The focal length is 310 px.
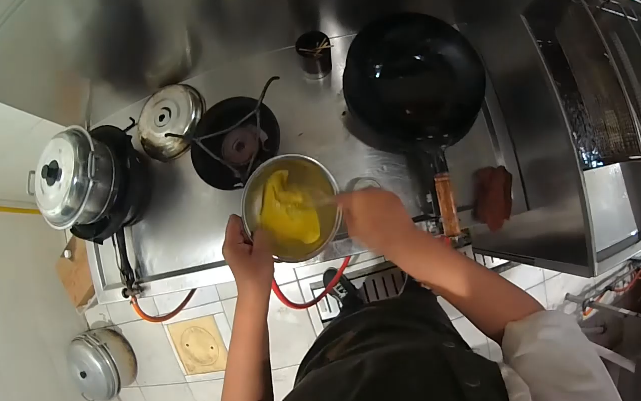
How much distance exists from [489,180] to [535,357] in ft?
1.757

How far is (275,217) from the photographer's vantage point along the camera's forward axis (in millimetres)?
491

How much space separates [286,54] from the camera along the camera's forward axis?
91.3 centimetres

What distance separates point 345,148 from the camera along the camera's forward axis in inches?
29.66

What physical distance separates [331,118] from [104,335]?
185.8 centimetres

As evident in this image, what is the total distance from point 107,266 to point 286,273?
2.683ft

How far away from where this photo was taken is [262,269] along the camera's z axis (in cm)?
39.4

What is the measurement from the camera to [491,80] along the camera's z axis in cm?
74.4

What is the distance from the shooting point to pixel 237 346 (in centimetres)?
37.2

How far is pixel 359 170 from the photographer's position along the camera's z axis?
2.397ft

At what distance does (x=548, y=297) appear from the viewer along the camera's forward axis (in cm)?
129.3

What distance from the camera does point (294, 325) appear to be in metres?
1.336

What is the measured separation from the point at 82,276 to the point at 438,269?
1813 millimetres

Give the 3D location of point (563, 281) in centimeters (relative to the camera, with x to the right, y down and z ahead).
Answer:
(141.9, 44.9, 134.7)

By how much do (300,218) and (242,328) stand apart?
0.199 m

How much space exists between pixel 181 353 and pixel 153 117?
129.2 cm

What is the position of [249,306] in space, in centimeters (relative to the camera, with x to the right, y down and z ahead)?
(-9.5, 13.7, 38.2)

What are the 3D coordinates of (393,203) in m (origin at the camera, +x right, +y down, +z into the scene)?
(0.086, 0.003, 0.356)
